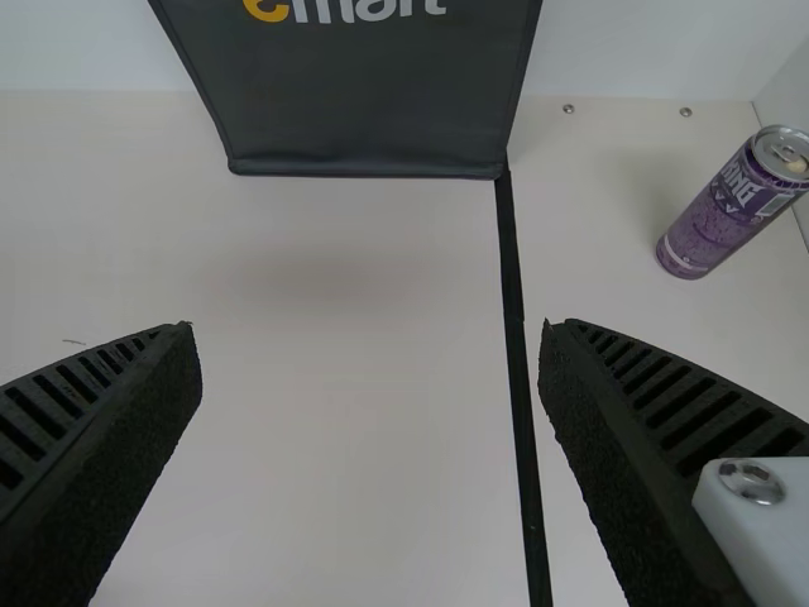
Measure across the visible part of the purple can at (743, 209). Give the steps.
Physical size ≈ 5.5 cm
Opposite edges: (716, 177), (760, 229)
Size in pixels = √((760 - 716)² + (229 - 177)²) = 68 px
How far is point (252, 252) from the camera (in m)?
0.498
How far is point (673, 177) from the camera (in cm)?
54.6
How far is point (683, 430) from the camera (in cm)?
7.6
